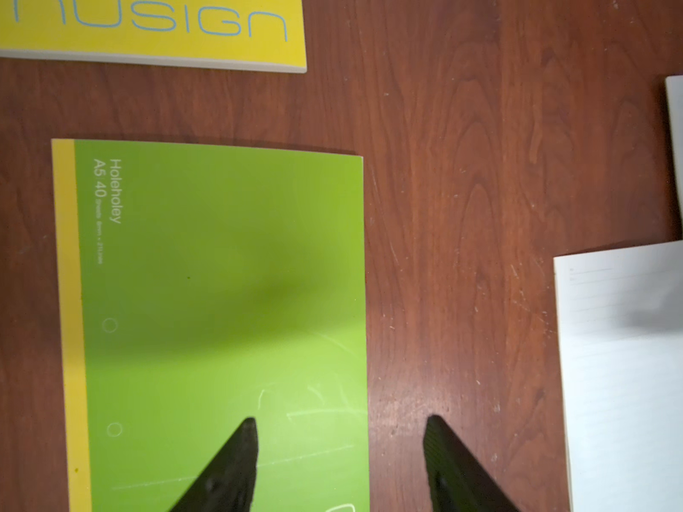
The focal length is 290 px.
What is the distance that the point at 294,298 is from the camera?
0.532 feet

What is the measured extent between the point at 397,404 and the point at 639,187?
0.770 feet

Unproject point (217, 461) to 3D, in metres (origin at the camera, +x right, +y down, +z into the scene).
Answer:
(-0.032, 0.049, 0.073)

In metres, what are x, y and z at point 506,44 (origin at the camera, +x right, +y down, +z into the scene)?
(0.110, -0.131, 0.189)

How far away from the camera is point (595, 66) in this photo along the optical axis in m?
0.203

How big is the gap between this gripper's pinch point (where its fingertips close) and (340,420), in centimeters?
8.4

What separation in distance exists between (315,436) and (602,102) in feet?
0.951

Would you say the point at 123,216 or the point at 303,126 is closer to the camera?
the point at 123,216

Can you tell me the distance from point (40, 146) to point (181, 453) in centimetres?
15.9

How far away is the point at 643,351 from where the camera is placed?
0.696 feet

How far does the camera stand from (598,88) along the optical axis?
0.667ft

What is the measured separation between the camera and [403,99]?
176 mm

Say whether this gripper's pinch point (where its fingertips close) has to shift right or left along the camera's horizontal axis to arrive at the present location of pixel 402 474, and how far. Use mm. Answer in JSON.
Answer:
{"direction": "right", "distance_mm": 37}

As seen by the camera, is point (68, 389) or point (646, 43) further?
point (646, 43)

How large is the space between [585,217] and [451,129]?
0.117 m

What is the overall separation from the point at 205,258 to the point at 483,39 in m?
0.213

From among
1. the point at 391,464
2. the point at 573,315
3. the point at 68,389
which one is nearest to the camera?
the point at 68,389

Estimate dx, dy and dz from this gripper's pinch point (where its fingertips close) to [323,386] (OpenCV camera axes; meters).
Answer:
(-0.012, 0.019, 0.072)

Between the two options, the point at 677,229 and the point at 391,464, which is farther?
the point at 677,229

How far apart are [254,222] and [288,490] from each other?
0.144 meters

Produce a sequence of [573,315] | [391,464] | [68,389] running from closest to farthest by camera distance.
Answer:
1. [68,389]
2. [391,464]
3. [573,315]

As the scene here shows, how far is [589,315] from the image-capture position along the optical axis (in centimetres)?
20.3

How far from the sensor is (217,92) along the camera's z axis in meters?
0.157

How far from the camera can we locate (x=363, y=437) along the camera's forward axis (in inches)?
6.72

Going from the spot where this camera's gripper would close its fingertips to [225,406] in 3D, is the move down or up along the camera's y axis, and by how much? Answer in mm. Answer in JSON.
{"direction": "down", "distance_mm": 24}

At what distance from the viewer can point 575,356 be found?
20.1 centimetres

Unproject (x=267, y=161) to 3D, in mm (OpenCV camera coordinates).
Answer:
(-40, -48, 157)
